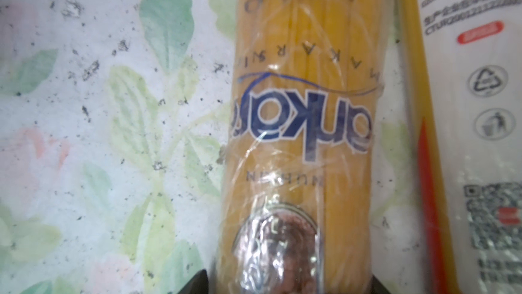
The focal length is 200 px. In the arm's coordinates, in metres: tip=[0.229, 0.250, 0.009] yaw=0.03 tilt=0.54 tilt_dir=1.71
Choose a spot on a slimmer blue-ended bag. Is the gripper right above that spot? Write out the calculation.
Slimmer blue-ended bag: at (298, 117)
Spot straight below the gripper: (279, 282)
Error right in the picture ≈ 0.009 m
Error up in the picture ≈ 0.065 m
Picture right, in the arm's axes = (cos(yaw), sin(yaw)) = (cos(0.03), sin(0.03)) = (1.000, 0.030)
Picture up, in the arm's axes = (-sin(yaw), cos(yaw)) = (-0.030, 1.000)
Move = error right · picture right + error up · picture up = 0.009 · (1.000, 0.030) + 0.065 · (-0.030, 1.000) = (0.007, 0.065) m
Target = tip + move = (0.229, 0.250) + (0.007, 0.065) = (0.236, 0.315) m
Distance to move = √(0.007² + 0.065²) = 0.065 m
Lined up (within 0.02 m)? 0.065 ≥ 0.02, so no
